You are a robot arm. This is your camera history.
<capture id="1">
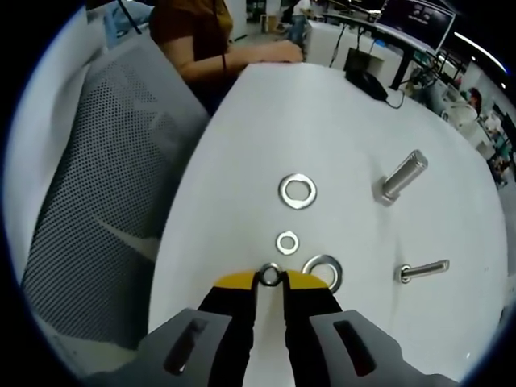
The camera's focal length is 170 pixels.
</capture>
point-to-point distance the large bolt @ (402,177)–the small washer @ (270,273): 14.3 cm
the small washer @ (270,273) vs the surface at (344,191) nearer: the small washer @ (270,273)
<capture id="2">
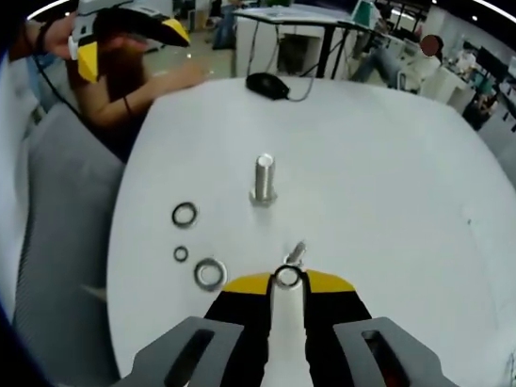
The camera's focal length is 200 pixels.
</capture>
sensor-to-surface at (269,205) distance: 24.3 cm
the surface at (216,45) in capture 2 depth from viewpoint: 298.6 cm
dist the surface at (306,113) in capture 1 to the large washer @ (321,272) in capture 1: 20.0 cm
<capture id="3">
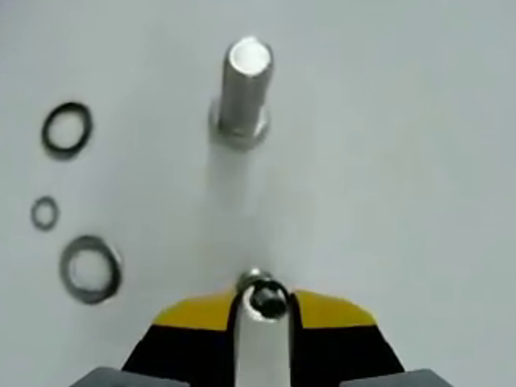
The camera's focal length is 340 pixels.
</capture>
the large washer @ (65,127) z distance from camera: 17.0 cm
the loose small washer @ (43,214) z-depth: 15.9 cm
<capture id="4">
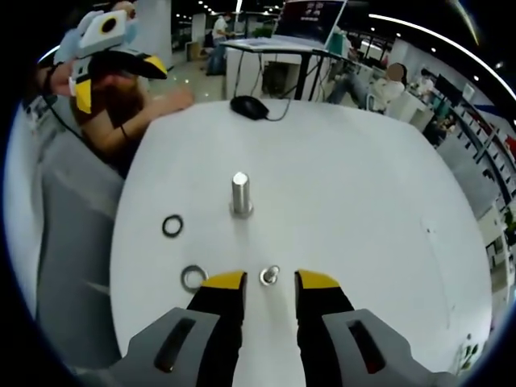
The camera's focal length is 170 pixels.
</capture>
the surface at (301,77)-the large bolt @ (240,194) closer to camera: the large bolt @ (240,194)
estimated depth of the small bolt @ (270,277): 18.3 cm
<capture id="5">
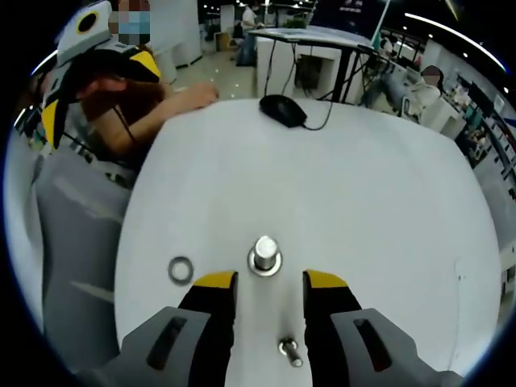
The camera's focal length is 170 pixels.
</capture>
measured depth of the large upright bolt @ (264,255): 11.9 cm
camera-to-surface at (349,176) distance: 24.4 cm
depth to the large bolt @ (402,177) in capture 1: 11.8 cm
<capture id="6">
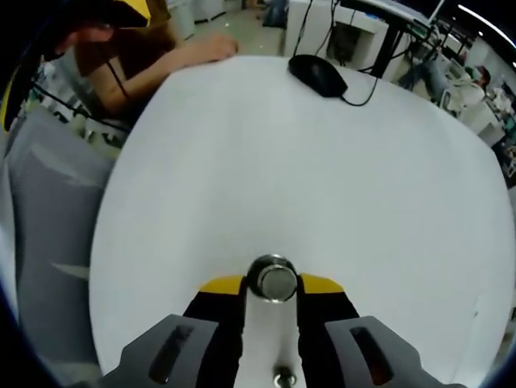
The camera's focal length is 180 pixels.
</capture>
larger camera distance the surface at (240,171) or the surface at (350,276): the surface at (240,171)
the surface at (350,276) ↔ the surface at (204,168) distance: 17.6 cm
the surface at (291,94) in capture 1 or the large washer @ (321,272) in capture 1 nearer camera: the large washer @ (321,272) in capture 1
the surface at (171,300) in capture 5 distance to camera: 15.0 cm
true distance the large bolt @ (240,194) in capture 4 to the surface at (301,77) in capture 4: 70.4 cm
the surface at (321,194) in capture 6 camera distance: 16.7 cm
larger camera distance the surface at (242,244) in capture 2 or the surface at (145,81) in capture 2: the surface at (145,81) in capture 2
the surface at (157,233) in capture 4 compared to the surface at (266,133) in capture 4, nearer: the surface at (157,233) in capture 4
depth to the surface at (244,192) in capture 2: 25.5 cm
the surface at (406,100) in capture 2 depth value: 46.3 cm
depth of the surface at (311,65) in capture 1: 31.4 cm
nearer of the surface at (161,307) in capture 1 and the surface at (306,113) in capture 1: the surface at (161,307) in capture 1
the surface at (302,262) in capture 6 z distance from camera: 14.3 cm
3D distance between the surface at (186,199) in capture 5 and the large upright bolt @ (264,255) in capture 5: 15.3 cm
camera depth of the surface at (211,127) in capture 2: 33.1 cm
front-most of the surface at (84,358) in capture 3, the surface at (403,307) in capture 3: the surface at (84,358) in capture 3
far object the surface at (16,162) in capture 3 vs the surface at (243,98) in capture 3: the surface at (16,162) in capture 3
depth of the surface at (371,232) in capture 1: 13.7 cm
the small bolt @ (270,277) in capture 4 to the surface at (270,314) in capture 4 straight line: 4.6 cm
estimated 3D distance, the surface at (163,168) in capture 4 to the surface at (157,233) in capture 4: 12.7 cm
